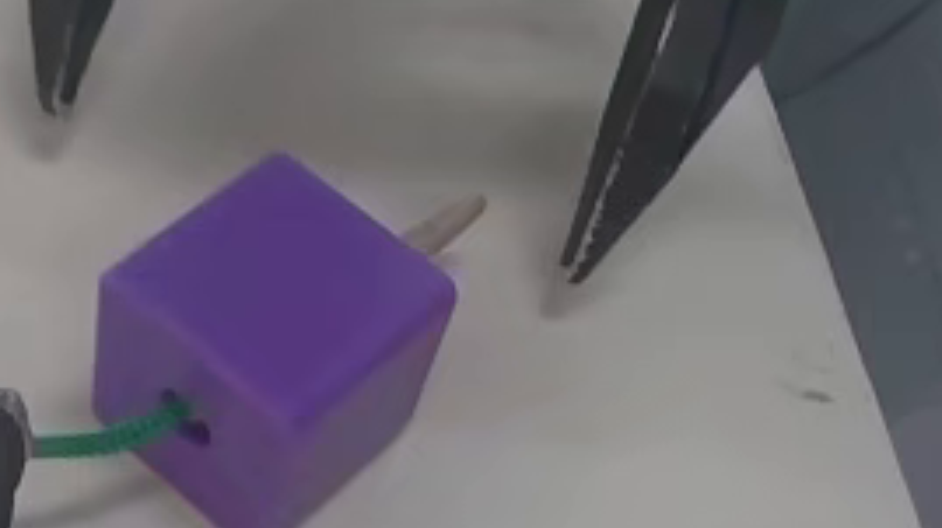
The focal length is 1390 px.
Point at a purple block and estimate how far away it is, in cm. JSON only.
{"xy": [274, 305], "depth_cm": 14.8}
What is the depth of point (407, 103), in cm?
21.2
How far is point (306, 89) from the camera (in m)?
0.209
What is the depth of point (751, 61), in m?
0.176
